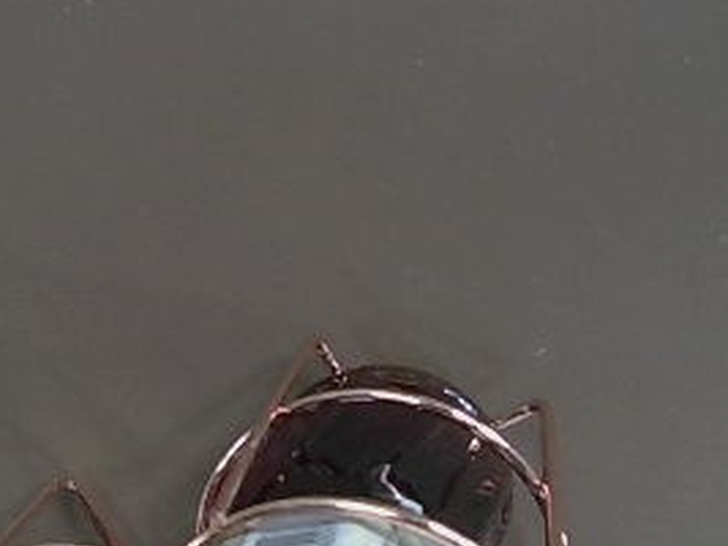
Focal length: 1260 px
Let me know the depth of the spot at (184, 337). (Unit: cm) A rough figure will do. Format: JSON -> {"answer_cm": 35}
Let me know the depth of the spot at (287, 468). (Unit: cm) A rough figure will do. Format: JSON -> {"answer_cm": 27}
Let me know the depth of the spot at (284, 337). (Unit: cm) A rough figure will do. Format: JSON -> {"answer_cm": 35}
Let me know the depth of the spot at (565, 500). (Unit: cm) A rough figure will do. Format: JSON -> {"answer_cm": 36}
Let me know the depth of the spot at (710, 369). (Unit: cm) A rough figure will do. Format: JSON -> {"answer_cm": 35}
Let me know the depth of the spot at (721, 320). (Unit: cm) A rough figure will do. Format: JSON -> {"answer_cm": 34}
